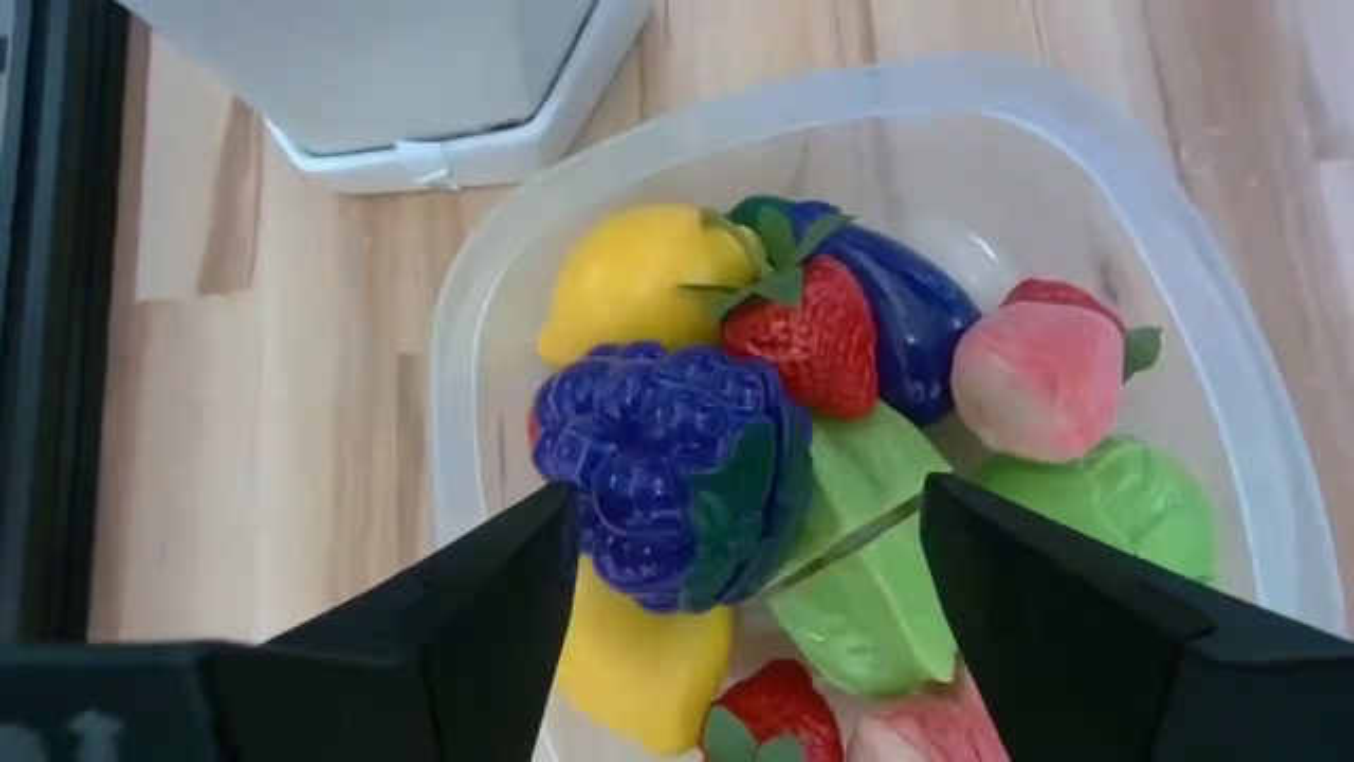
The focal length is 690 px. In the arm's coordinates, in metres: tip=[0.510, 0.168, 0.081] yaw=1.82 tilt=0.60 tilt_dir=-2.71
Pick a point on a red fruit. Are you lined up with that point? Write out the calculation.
Red fruit: at (773, 701)
Going straight down, the gripper lands at: (746, 508)
Gap right in the picture: about 0.003 m
Gap up in the picture: about -0.037 m
Picture right, in the arm's axes = (cos(yaw), sin(yaw)) = (cos(1.82), sin(1.82)) = (-0.247, 0.969)
Picture up, in the arm's axes = (-sin(yaw), cos(yaw)) = (-0.969, -0.247)
Move = gap right * picture right + gap up * picture up = 0.003 * (-0.247, 0.969) + (-0.037) * (-0.969, -0.247) = (0.035, 0.012) m
Goal = tip + move = (0.510, 0.168) + (0.035, 0.012) = (0.545, 0.180) m
Distance to move = sqrt(0.035^2 + 0.012^2) = 0.037 m
Lined up (within 0.02 m)? 0.037 >= 0.02, so no
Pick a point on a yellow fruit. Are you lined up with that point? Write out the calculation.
Yellow fruit: at (656, 246)
Going straight down, the gripper lands at: (746, 508)
Gap right in the picture: about -0.019 m
Gap up in the picture: about 0.059 m
Picture right, in the arm's axes = (cos(yaw), sin(yaw)) = (cos(1.82), sin(1.82)) = (-0.247, 0.969)
Picture up, in the arm's axes = (-sin(yaw), cos(yaw)) = (-0.969, -0.247)
Move = gap right * picture right + gap up * picture up = -0.019 * (-0.247, 0.969) + 0.059 * (-0.969, -0.247) = (-0.052, -0.033) m
Goal = tip + move = (0.510, 0.168) + (-0.052, -0.033) = (0.458, 0.135) m
Distance to move = sqrt((-0.052)^2 + (-0.033)^2) = 0.062 m
Lined up (within 0.02 m)? 0.062 >= 0.02, so no
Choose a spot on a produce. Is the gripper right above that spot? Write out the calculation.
Produce: at (673, 430)
Going straight down, the gripper lands at: (746, 508)
Gap right in the picture: about -0.011 m
Gap up in the picture: about 0.012 m
Picture right, in the arm's axes = (cos(yaw), sin(yaw)) = (cos(1.82), sin(1.82)) = (-0.247, 0.969)
Picture up, in the arm's axes = (-sin(yaw), cos(yaw)) = (-0.969, -0.247)
Move = gap right * picture right + gap up * picture up = -0.011 * (-0.247, 0.969) + 0.012 * (-0.969, -0.247) = (-0.009, -0.014) m
Goal = tip + move = (0.510, 0.168) + (-0.009, -0.014) = (0.501, 0.154) m
Distance to move = sqrt((-0.009)^2 + (-0.014)^2) = 0.017 m
Lined up (within 0.02 m)? 0.017 < 0.02, so yes
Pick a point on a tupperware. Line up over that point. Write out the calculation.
Tupperware: at (980, 159)
Going straight down, the gripper lands at: (746, 508)
Gap right in the picture: about 0.066 m
Gap up in the picture: about 0.103 m
Picture right, in the arm's axes = (cos(yaw), sin(yaw)) = (cos(1.82), sin(1.82)) = (-0.247, 0.969)
Picture up, in the arm's axes = (-sin(yaw), cos(yaw)) = (-0.969, -0.247)
Move = gap right * picture right + gap up * picture up = 0.066 * (-0.247, 0.969) + 0.103 * (-0.969, -0.247) = (-0.116, 0.039) m
Goal = tip + move = (0.510, 0.168) + (-0.116, 0.039) = (0.394, 0.207) m
Distance to move = sqrt((-0.116)^2 + 0.039^2) = 0.122 m
Lined up to begin with (within 0.02 m)? 0.122 >= 0.02, so no
